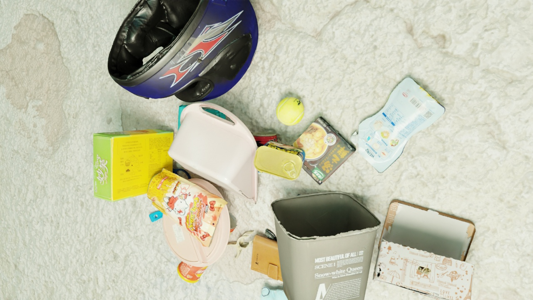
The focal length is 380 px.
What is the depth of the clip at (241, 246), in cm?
101.1
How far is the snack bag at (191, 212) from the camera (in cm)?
95.0
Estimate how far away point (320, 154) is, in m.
0.856
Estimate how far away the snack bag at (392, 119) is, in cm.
81.5
